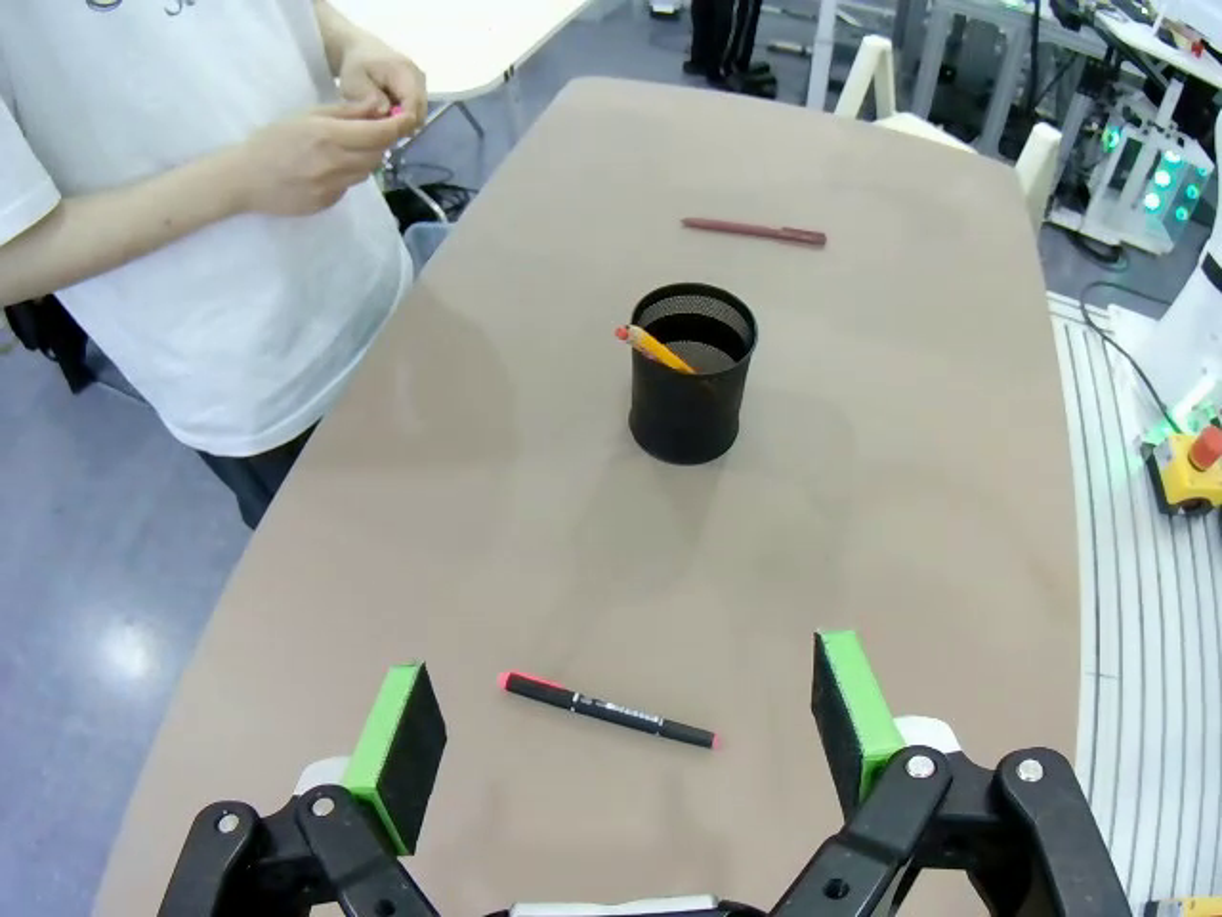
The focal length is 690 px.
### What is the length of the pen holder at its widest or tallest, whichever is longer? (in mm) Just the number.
126

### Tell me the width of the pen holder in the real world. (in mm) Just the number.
72

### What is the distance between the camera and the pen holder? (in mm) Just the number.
451

